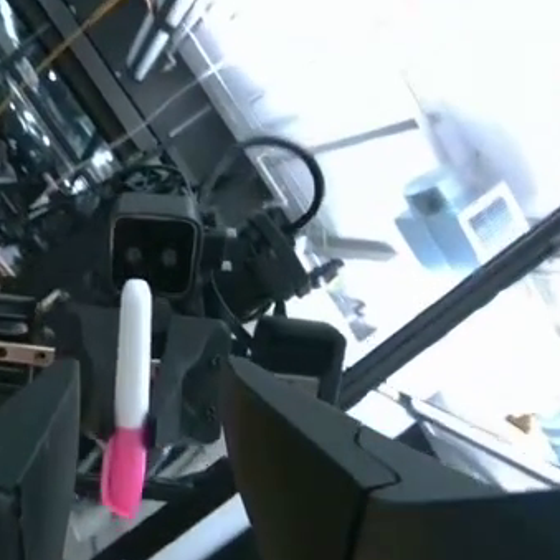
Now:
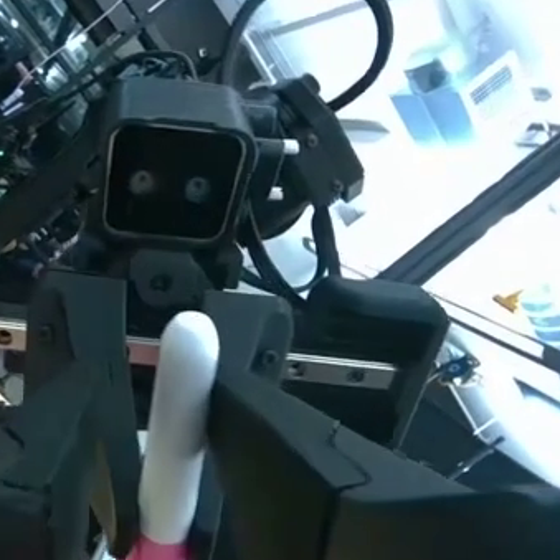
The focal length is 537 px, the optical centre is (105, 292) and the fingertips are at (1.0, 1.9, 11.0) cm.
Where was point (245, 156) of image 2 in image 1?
[196, 235]
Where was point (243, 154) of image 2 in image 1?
[195, 234]
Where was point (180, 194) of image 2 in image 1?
[159, 261]
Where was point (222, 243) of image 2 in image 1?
[190, 297]
